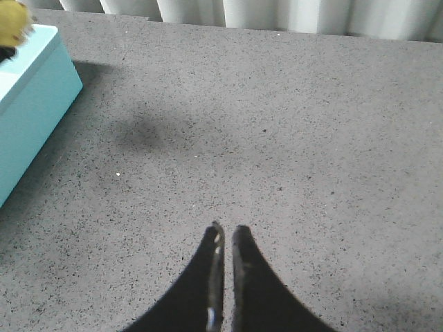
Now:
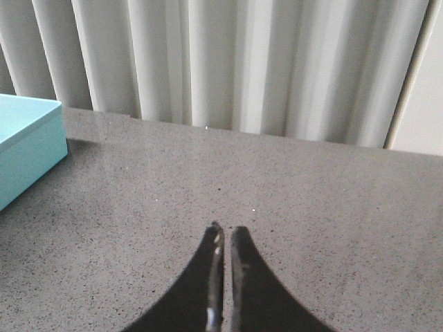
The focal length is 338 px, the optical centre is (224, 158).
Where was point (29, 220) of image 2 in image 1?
[55, 183]
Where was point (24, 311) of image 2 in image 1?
[66, 302]
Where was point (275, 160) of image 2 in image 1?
[337, 79]
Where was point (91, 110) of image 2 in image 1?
[102, 13]
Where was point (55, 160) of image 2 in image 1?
[70, 99]
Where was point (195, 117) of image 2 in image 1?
[229, 14]
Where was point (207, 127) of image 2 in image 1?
[246, 28]
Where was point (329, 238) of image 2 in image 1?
[407, 203]
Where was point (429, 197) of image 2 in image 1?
out of view
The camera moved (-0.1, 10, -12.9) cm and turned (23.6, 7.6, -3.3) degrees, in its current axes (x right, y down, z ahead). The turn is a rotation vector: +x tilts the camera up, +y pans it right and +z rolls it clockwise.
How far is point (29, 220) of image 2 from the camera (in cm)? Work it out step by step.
In image 1: (55, 183)
Lens distortion: small
With the camera's turn undone = (55, 183) rotated by (-23.6, -7.6, 3.3) degrees = (-39, 332)
Parallax in y = 332 - 220 = 112 px
Pixels from centre = 332 - 158 = 174 px
Depth = (focal length * move down - pixels from centre * move ahead) / parallax = (338 * 10 - 174 * (-12.9)) / 112 = (3380 - (-2244.6)) / 112 = 5624.6 / 112 = 50.2 cm
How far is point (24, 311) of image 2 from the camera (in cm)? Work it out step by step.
In image 1: (66, 302)
Lens distortion: small
With the camera's turn undone = (66, 302) rotated by (-23.6, -7.6, 3.3) degrees = (-81, 528)
Parallax in y = 528 - 311 = 217 px
Pixels from centre = 528 - 158 = 370 px
Depth = (focal length * move down - pixels from centre * move ahead) / parallax = (338 * 10 - 370 * (-12.9)) / 217 = (3380 - (-4773)) / 217 = 8153 / 217 = 37.6 cm
